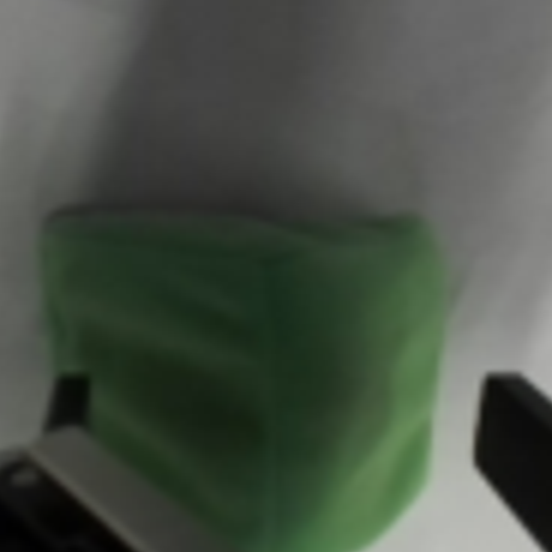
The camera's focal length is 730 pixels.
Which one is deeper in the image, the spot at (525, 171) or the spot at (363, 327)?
I'd go with the spot at (525, 171).
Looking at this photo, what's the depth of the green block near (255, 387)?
Looks like 0.157 meters.
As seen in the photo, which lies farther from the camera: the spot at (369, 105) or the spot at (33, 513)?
The spot at (369, 105) lies farther out.
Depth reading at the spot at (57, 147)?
Depth: 0.173 meters.
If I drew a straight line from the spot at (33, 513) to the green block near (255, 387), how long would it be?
roughly 0.069 meters
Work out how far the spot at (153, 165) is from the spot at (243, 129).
About 0.025 meters apart.
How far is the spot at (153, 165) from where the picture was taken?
Around 0.181 meters.
